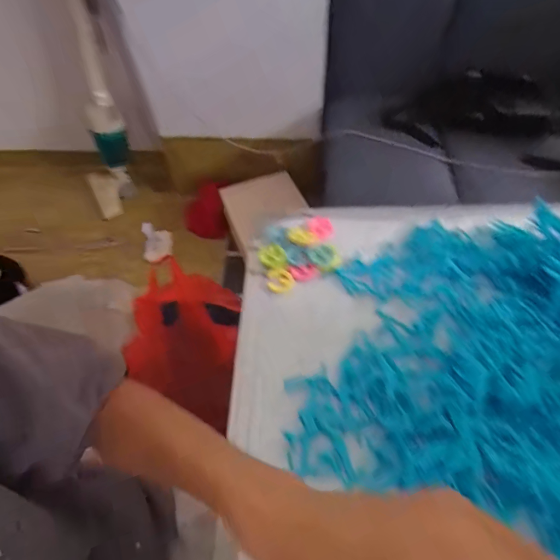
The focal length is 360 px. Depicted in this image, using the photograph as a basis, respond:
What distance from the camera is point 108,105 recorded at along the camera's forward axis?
1.173 m

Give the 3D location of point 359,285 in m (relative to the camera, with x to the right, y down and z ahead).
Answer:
(0.086, 0.006, 0.395)

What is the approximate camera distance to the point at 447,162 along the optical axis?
2.692ft

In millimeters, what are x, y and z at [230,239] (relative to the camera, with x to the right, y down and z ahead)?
(-160, -130, 1175)

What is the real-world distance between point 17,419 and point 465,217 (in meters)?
0.481

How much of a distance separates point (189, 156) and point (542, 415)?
110.2 centimetres

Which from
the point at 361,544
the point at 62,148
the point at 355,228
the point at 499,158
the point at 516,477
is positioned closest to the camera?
the point at 361,544

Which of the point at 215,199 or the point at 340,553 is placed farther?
the point at 215,199

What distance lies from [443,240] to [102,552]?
458mm

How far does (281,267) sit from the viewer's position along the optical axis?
41.1 cm

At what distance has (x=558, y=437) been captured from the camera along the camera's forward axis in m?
0.267

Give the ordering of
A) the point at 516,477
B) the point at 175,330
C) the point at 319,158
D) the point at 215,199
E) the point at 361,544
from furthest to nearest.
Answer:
the point at 215,199, the point at 319,158, the point at 175,330, the point at 516,477, the point at 361,544

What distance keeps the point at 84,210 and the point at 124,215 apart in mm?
393

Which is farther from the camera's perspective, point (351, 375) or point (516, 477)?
point (351, 375)

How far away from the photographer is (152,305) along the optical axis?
2.215 feet

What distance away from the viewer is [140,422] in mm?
271

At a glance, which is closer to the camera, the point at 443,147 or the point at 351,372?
the point at 351,372

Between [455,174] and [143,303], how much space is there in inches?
28.50

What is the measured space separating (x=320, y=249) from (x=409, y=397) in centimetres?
18.8

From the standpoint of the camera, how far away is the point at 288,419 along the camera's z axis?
31.3 centimetres

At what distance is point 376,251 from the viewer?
16.47 inches

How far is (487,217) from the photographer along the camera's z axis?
0.439 meters

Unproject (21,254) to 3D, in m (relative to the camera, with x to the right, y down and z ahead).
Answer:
(-0.866, -0.085, 1.212)
